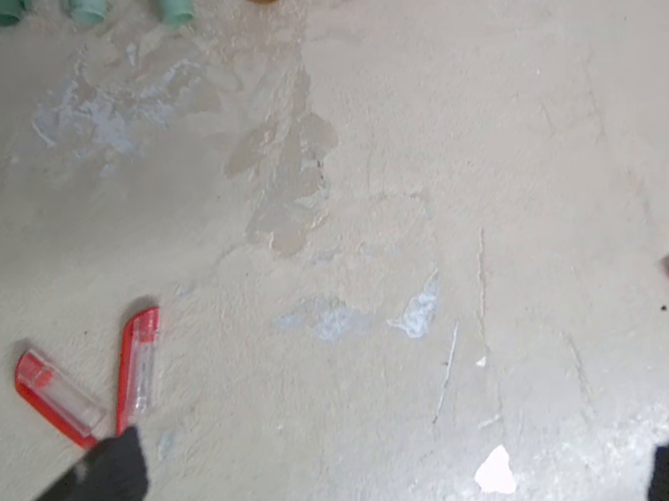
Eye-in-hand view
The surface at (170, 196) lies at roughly 9.8 inches from the camera.
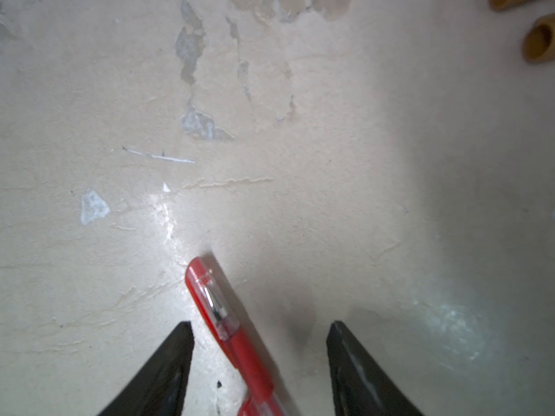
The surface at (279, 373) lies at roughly 4.5 inches from the camera.
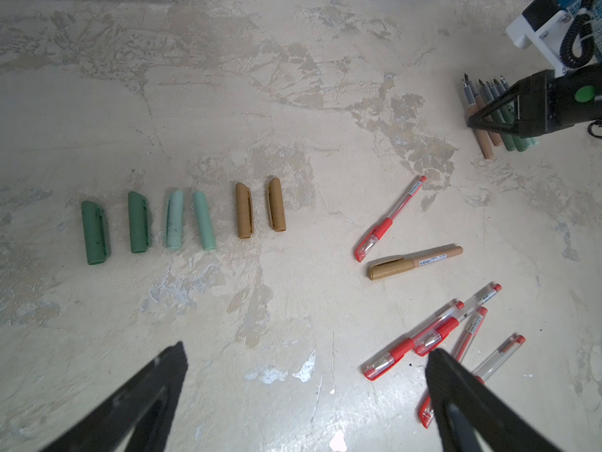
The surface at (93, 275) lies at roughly 9.6 inches from the camera.
